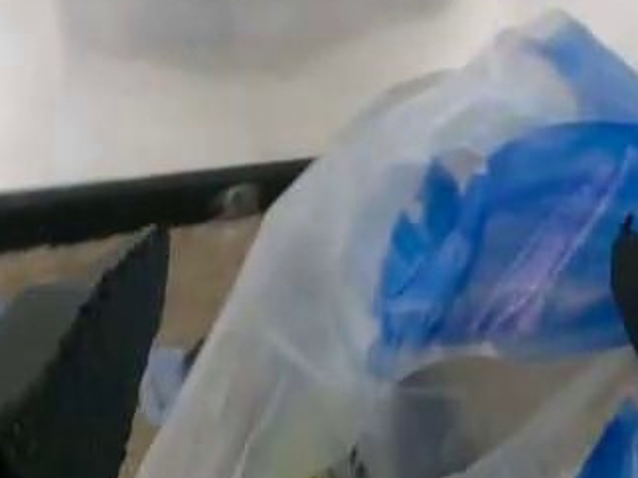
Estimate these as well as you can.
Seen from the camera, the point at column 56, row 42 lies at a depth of 44.0 cm.
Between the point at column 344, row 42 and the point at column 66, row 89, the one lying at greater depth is the point at column 344, row 42.
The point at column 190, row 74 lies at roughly 50.5 cm from the camera.
